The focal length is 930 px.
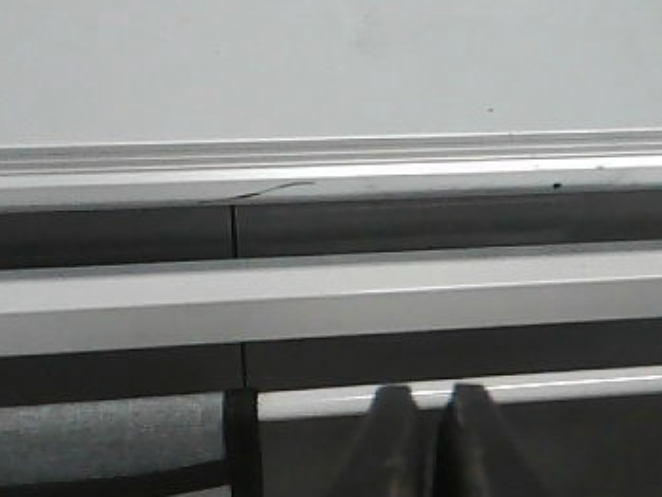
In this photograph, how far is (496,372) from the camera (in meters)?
0.35

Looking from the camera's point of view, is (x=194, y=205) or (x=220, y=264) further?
(x=220, y=264)

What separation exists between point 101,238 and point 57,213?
0.02 metres

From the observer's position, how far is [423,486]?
94 millimetres

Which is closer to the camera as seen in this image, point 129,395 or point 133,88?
point 133,88

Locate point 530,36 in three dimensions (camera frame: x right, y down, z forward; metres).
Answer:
(0.055, -0.058, 0.251)

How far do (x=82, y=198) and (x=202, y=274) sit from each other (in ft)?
0.16

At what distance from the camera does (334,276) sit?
0.31 metres

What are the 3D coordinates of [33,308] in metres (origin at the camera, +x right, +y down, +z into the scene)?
(-0.089, 0.017, 0.298)

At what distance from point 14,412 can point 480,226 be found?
0.17 meters

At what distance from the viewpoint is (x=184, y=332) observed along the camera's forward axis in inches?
12.12

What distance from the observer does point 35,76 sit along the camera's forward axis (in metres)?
0.25

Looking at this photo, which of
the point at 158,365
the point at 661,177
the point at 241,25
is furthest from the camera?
the point at 158,365

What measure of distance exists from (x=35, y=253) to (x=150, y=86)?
7.4 centimetres

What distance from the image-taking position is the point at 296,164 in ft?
0.90

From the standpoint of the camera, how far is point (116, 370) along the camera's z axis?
33.1cm

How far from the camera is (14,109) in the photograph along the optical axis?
25.8 centimetres

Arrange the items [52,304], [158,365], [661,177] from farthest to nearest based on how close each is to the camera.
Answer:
[158,365] > [52,304] > [661,177]

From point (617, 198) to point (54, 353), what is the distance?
0.628 feet

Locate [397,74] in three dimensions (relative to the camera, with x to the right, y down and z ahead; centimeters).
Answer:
(1.8, -4.8, 25.7)

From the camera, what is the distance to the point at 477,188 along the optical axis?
0.28 meters

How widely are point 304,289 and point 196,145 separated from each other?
0.202ft

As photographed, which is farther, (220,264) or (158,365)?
(158,365)
